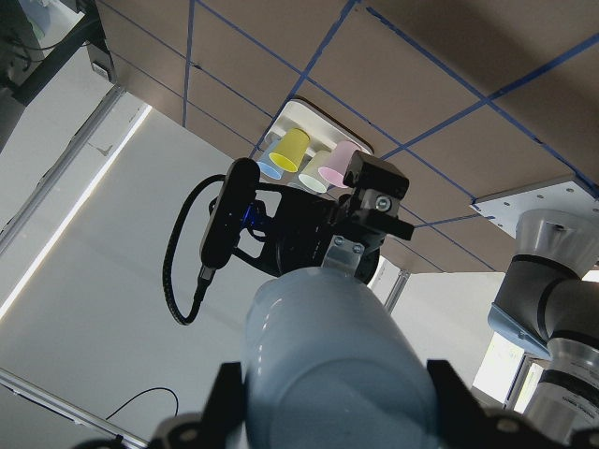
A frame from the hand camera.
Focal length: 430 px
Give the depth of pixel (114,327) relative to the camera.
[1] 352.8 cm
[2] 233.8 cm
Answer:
2
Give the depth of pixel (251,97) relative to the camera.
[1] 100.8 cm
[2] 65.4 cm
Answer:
1
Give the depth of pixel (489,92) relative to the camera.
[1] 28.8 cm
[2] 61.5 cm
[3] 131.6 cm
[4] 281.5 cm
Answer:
2
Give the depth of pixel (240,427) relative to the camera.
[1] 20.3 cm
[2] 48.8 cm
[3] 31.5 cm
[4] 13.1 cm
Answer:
4
